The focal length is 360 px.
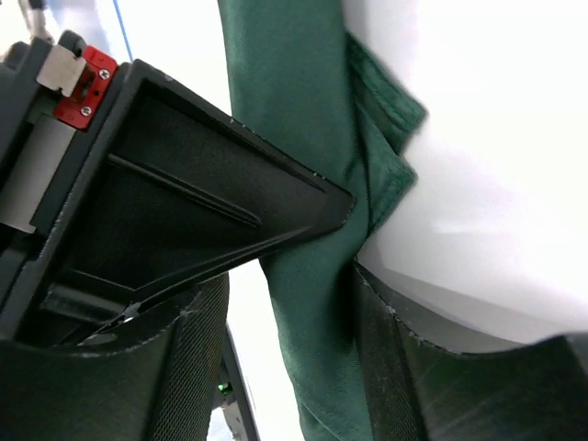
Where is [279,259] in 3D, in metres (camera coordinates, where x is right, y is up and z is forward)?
(-0.004, -0.014, 0.129)

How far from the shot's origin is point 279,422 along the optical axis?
29.8 centimetres

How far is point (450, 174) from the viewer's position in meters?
0.102

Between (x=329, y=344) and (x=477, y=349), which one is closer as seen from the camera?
(x=477, y=349)

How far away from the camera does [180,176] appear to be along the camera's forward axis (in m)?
0.097

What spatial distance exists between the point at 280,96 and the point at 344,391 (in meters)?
0.114

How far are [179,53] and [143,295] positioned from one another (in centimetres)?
18.6

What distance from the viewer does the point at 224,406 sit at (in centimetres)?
35.6

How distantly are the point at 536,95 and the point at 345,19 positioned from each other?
0.208ft

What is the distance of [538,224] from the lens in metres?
0.087

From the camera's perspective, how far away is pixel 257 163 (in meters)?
0.108

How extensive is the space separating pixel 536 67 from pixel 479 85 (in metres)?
0.013

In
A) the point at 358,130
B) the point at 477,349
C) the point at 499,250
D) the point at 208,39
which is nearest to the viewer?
the point at 477,349

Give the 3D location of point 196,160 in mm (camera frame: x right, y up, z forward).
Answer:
(-26, 17, 99)

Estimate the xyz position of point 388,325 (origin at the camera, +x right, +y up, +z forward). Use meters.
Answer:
(0.025, -0.027, 0.094)

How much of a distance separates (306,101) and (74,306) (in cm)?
8.9

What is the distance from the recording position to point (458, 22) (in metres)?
0.088

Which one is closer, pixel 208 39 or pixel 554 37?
pixel 554 37

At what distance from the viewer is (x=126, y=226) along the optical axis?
9.5 cm

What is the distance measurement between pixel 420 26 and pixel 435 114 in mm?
24

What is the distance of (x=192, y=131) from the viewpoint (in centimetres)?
9.7

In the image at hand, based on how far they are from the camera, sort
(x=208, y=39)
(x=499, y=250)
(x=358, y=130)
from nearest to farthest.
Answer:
(x=499, y=250)
(x=358, y=130)
(x=208, y=39)

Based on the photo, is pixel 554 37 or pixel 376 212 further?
pixel 376 212
